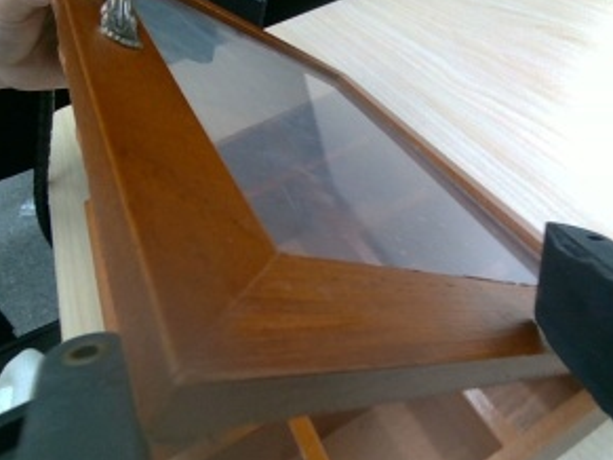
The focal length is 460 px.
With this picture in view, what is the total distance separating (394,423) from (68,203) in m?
0.334

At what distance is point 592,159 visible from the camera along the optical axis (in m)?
0.307

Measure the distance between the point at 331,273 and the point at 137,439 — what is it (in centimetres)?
3.7

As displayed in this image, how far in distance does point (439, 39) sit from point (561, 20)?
4.94 inches

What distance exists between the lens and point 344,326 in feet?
0.223

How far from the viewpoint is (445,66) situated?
1.406 feet

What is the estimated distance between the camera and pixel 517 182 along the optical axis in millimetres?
308

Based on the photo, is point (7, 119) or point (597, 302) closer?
point (597, 302)

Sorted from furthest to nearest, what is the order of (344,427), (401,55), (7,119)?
(7,119) > (401,55) > (344,427)

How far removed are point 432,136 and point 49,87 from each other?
0.968ft

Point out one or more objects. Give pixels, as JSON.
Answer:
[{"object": "metal handle", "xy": [116, 9]}]

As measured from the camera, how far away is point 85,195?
0.415m

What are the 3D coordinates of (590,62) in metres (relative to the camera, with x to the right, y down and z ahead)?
(0.256, -0.151, 0.384)

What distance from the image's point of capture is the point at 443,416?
210 mm

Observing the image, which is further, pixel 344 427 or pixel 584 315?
pixel 344 427

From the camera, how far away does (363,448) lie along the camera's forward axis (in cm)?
21.0

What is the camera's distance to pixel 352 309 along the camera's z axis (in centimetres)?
7.2

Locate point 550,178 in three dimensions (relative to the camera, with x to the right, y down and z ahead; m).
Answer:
(0.171, -0.036, 0.304)
